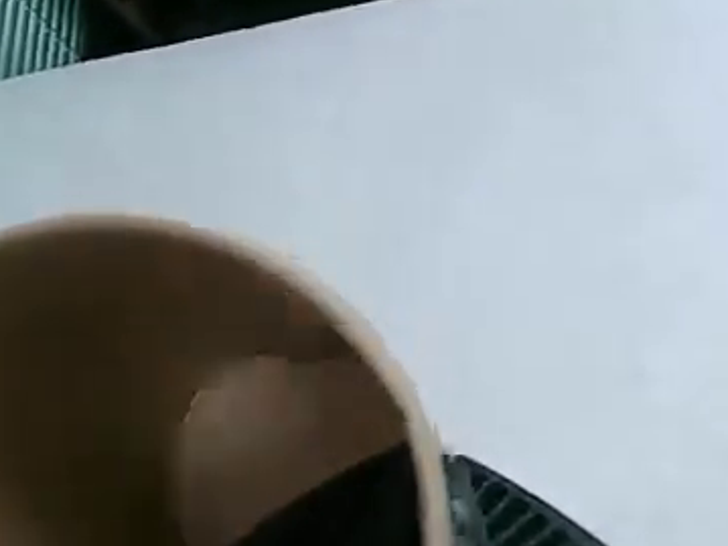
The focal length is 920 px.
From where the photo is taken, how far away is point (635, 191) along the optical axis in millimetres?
363

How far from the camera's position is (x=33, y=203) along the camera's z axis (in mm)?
459

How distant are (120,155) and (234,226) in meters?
0.074

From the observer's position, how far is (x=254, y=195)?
16.61 inches

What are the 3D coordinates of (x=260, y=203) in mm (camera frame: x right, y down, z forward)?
(-46, -31, 419)

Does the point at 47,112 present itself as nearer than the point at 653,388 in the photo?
No

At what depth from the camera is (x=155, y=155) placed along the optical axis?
17.57 inches

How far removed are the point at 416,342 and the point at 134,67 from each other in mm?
205

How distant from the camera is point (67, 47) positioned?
4.022 feet

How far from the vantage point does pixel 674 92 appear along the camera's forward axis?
1.209 ft

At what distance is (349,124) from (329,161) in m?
0.019

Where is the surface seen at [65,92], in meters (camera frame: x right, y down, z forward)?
(-0.146, -0.088, 0.473)

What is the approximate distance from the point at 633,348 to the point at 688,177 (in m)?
0.072

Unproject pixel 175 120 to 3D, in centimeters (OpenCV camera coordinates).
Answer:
(-8.8, -7.2, 44.8)

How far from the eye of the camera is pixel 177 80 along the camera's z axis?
17.86 inches

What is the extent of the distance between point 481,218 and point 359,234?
54 mm

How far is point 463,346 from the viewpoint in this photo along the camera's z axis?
0.367 m

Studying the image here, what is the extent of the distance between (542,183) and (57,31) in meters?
0.988

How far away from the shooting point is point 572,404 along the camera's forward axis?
0.345 m
